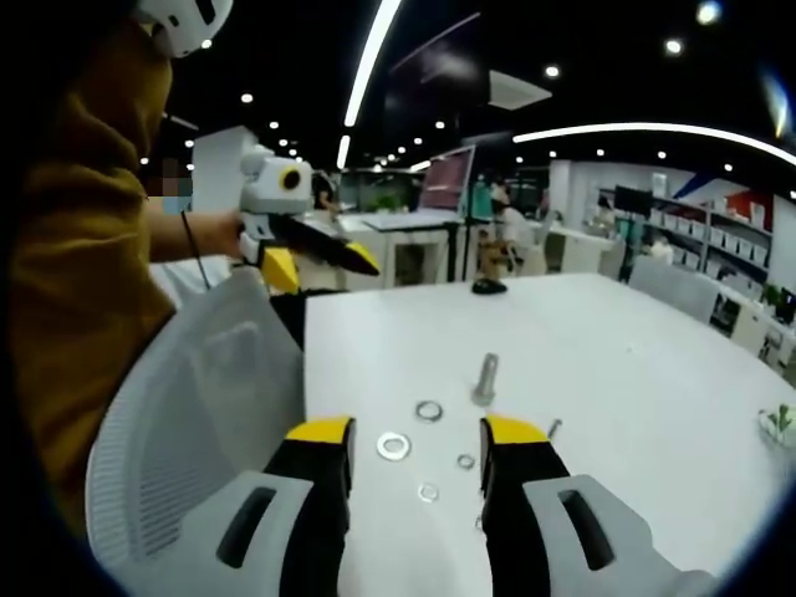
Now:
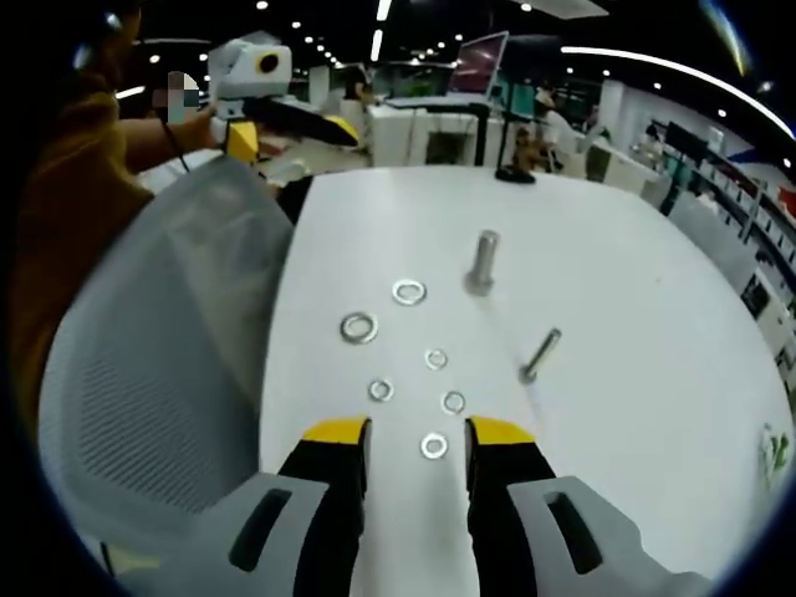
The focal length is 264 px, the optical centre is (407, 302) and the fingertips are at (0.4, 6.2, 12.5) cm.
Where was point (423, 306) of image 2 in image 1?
[442, 421]
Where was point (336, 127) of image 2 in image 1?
[357, 255]
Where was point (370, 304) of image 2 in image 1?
[397, 424]
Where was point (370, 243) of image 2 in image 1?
[381, 369]
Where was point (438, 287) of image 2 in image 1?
[450, 404]
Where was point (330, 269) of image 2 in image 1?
[352, 395]
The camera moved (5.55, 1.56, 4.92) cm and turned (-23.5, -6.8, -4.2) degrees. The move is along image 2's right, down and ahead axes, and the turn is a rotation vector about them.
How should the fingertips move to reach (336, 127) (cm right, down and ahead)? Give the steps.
Match in image 1: (357, 255)
Lens distortion: too large to triangulate
Depth by eye ≈ 21.3 cm
Right of the camera ≈ -7.0 cm
Down from the camera ≈ -17.3 cm
Offset = (right, down, depth) − fingertips = (-7.0, -17.3, 21.3) − (0.4, 6.2, 12.5) = (-7.4, -23.5, 8.8) cm
Between the fingers? no
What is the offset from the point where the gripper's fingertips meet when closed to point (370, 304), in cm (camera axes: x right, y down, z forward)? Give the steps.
Match in image 1: (397, 424)
Lens distortion: small
Without the rotation = (397, 424) rotated by (23.5, 6.8, 4.2) degrees = (424, 308)
Parallax in x = 424 − 370 = 54 px
Pixels from centre = 424 − 407 = 17 px
Depth = (focal length × move right − pixels from centre × move ahead) ÷ parallax = (264 × 5.55 − 17 × 4.92) ÷ 54 = (1465.2 − 83.64) ÷ 54 = 1381.56 ÷ 54 = 25.6 cm
Right of the camera = (x − centre x) × depth ÷ focal length = (370 − 407) × 25.6 ÷ 264 = -3.6 cm
Down from the camera = (y − centre y) × depth ÷ focal length = (304 − 302) × 25.6 ÷ 264 = 0.2 cm
Offset = (right, down, depth) − fingertips = (-3.6, 0.2, 25.6) − (0.4, 6.2, 12.5) = (-4.0, -6.0, 13.1) cm
Between the fingers? no
